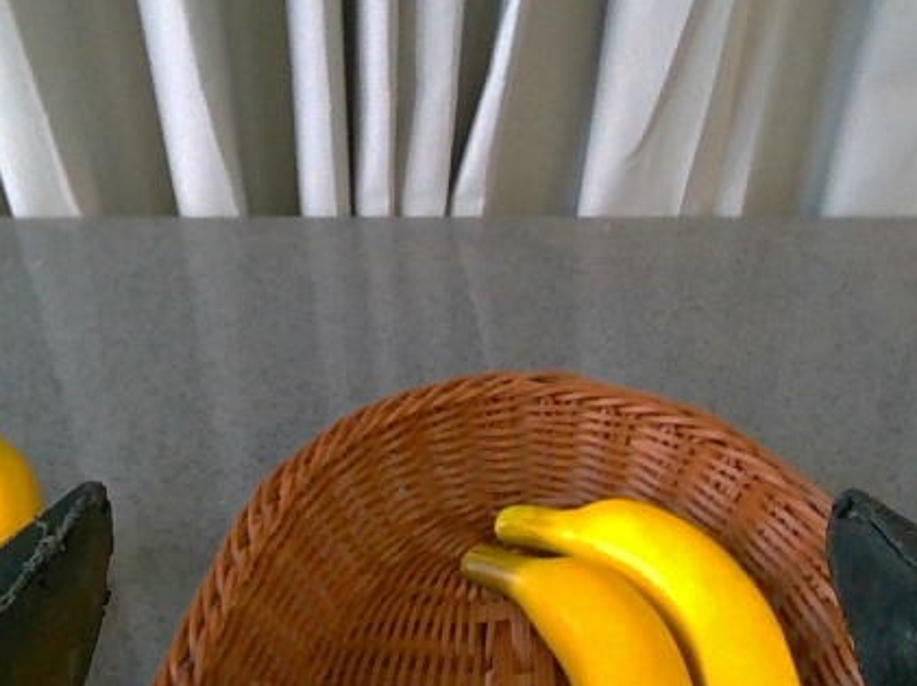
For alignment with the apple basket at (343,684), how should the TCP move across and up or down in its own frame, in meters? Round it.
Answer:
0.03 m to the left, then 0.21 m down.
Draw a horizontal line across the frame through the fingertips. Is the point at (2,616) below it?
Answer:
Yes.
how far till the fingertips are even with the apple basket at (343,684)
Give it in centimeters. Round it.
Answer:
About 14 cm.
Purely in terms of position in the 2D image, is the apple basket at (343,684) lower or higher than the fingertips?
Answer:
Lower.
